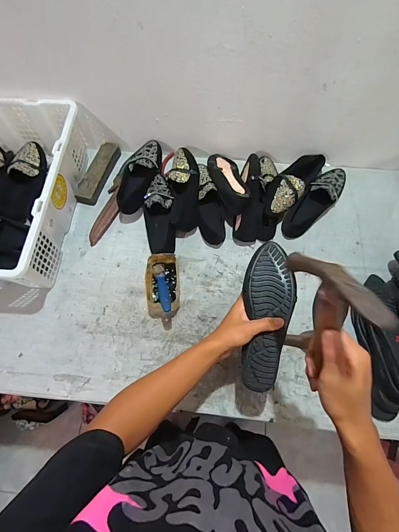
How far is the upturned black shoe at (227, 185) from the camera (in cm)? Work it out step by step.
Edge pixels: (214, 154), (240, 213)
Actual size across the line of sight ≈ 17.2 cm
Size in pixels = √((240 - 214)² + (213 - 154)²) = 64 px
Focal length ≈ 280 px
Depth = focal length · actual size / size in pixels = 280 · 17.2 / 64 = 75.2 cm
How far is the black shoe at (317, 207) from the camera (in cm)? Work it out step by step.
Edge pixels: (344, 170), (282, 236)
Actual size across the line of sight ≈ 23.8 cm
Size in pixels = √((344 - 282)² + (236 - 170)²) = 91 px
Depth = focal length · actual size / size in pixels = 280 · 23.8 / 91 = 73.2 cm
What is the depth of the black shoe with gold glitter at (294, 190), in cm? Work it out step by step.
Edge pixels: (321, 154), (267, 217)
Actual size across the line of sight ≈ 21.9 cm
Size in pixels = √((321 - 267)² + (217 - 154)²) = 83 px
Depth = focal length · actual size / size in pixels = 280 · 21.9 / 83 = 73.9 cm
